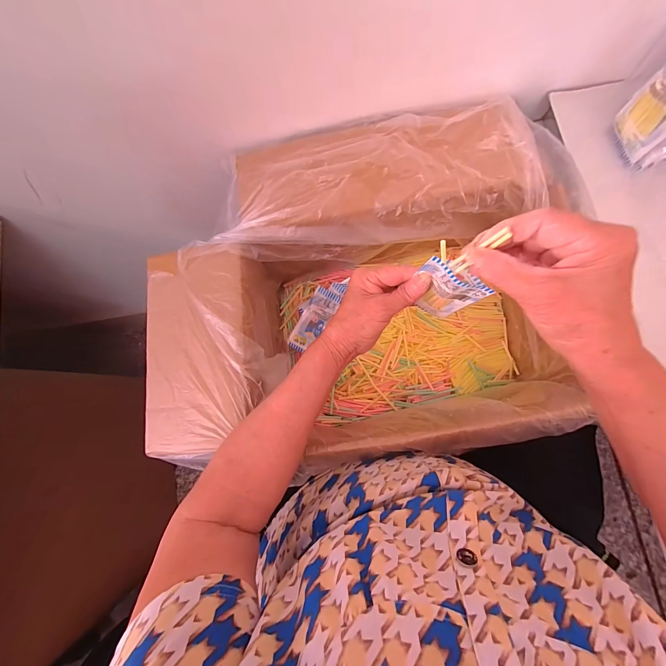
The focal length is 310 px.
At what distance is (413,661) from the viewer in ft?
0.549

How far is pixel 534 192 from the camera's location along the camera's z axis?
1.141 ft

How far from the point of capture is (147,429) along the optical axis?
0.346 meters

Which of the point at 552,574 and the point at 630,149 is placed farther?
the point at 630,149

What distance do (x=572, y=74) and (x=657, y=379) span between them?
41.1 cm

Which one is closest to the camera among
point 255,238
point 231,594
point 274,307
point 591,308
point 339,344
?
point 591,308

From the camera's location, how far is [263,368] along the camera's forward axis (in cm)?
34.9

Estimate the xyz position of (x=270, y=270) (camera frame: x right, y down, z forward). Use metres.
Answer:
(-0.096, -0.096, 0.468)

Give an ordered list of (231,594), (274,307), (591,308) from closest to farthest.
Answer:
(591,308)
(231,594)
(274,307)

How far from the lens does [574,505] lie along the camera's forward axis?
1.370 ft

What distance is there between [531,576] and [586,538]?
0.886ft

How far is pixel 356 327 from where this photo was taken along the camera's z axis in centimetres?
30.5

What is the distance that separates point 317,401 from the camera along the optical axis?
0.308 m

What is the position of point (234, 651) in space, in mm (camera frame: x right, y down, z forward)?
(-59, 192, 184)

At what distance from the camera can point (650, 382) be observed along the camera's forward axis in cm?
19.5

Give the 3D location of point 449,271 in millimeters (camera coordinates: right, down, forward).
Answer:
(101, -53, 264)

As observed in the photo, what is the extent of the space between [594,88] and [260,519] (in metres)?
0.609

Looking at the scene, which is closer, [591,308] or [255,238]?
[591,308]

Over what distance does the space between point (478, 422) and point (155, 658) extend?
0.312m

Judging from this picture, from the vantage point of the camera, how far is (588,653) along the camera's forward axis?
17.0 cm

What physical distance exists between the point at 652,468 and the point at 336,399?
0.355 meters

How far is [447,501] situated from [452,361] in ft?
0.903

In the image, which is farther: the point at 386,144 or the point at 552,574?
the point at 386,144
